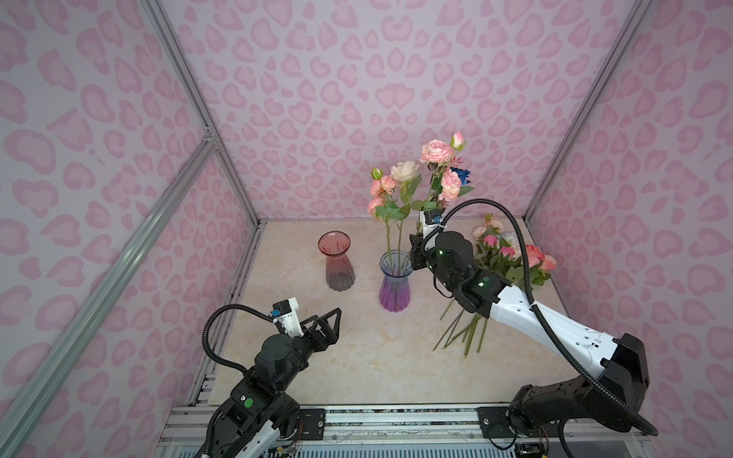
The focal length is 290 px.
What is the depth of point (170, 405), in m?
0.774
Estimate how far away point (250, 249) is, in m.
1.190
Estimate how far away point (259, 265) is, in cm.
110.0
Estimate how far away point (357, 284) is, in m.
1.033
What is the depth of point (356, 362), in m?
0.863
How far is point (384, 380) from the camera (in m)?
0.824
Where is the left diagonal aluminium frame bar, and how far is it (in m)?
(183, 181), 0.786 m
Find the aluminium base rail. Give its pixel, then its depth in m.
(175, 425), 0.778 m
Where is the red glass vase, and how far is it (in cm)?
(340, 275), 93.9 cm
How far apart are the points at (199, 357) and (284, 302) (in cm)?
49.3
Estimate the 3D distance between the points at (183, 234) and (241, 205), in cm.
35.7
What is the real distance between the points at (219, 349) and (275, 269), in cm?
31.7
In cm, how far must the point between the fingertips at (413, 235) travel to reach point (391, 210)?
8.9
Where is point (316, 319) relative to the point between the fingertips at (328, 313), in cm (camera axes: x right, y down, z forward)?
-1.0, -0.9, -9.2
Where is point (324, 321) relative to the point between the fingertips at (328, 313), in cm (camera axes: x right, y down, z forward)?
0.9, -0.5, -9.5
